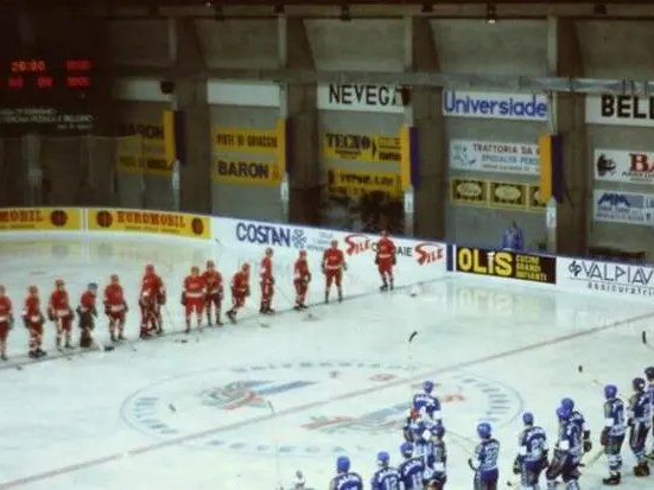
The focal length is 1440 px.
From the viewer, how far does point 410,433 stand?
17203mm

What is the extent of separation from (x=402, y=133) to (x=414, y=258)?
611 centimetres

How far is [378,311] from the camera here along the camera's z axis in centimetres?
3123

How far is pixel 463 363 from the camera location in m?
25.7

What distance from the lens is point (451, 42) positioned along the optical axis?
41219mm

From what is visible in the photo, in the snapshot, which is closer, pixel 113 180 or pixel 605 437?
pixel 605 437

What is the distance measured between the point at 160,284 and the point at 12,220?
16.1 meters

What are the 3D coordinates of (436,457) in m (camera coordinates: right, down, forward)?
(1.31, 2.54, 17.15)

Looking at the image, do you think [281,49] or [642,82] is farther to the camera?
[281,49]

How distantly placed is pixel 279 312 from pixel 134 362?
5233mm

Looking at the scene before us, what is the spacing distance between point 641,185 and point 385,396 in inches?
652

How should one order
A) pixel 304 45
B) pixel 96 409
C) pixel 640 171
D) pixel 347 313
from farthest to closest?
pixel 304 45 → pixel 640 171 → pixel 347 313 → pixel 96 409

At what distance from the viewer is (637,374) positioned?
24.5 meters

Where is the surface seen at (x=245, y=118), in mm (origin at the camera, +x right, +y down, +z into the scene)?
(-2689, -4171, 47249)

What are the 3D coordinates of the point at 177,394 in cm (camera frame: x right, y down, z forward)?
(-250, 250, 2405)

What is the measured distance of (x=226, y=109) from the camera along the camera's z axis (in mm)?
47668

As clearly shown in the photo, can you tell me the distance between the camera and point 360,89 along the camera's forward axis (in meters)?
43.8

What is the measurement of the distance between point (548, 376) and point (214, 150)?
25.4 metres

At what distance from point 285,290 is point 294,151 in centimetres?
1134

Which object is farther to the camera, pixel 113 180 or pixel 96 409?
pixel 113 180

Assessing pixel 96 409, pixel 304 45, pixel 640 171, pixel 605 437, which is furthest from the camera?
pixel 304 45

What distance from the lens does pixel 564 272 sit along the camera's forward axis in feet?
108

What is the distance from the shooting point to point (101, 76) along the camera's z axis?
1734 inches
